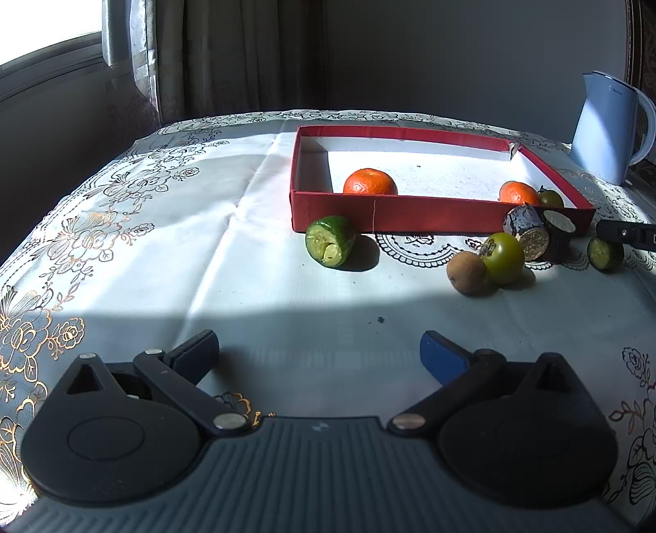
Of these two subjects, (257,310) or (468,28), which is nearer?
(257,310)

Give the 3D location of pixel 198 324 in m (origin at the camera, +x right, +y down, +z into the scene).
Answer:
(-0.069, 0.036, 0.161)

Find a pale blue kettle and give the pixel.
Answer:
[607, 127]

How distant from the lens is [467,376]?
0.077m

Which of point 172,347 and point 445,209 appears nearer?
point 172,347

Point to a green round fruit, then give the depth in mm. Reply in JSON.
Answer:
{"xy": [503, 257], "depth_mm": 169}

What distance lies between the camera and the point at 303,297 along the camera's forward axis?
17.9cm

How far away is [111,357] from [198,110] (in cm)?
66.7

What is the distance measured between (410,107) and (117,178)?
117.8 centimetres

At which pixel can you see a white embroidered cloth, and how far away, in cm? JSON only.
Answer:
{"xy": [164, 246], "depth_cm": 21.7}

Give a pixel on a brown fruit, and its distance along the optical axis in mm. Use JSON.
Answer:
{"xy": [466, 272], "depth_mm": 169}

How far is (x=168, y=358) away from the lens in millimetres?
96

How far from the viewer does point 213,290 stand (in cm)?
18.3

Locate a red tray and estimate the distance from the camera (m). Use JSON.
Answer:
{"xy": [431, 213], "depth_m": 0.216}

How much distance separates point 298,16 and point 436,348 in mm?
1226

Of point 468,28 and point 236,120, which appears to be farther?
point 468,28

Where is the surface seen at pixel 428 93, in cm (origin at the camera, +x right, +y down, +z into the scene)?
(45.7, -70.6, 109.2)

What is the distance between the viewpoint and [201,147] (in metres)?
0.403

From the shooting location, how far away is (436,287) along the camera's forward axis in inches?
7.29

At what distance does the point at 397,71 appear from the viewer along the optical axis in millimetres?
1067

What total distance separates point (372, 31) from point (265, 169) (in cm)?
110.4

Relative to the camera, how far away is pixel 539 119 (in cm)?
100.4
